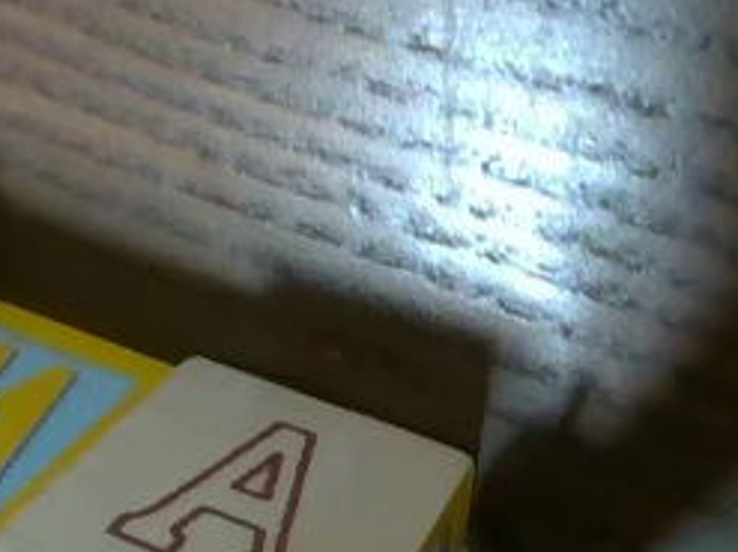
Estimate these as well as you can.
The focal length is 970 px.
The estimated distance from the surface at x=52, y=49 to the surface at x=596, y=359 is 5 cm.
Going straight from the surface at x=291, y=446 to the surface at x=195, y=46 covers 3 cm.
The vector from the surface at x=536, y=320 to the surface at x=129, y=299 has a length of 4 cm.
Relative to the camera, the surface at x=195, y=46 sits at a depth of 8 cm.
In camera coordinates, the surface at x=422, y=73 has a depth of 7 cm.
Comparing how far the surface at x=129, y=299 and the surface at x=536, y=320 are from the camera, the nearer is the surface at x=536, y=320.
